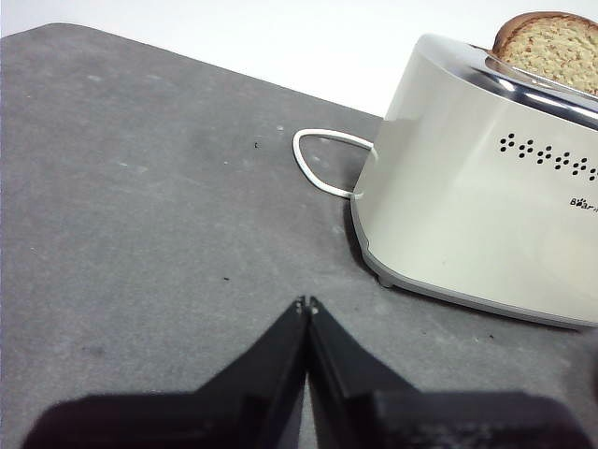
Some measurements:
What's the depth of the toaster at (476, 207) in this frame, in meters? Just the number. Answer: 0.300
Is the distance from the camera to point (129, 131) greater than the distance to point (265, 284)? True or false? Answer: true
So is point (21, 414) further from the camera than 0.5 m, would you say? True or false? Answer: false
Order point (85, 197) and point (429, 378) by distance to the camera: which is closest? Answer: point (429, 378)
Give the depth of point (315, 98) relative to the camera. (in meters) Just the number. Answer: 0.757
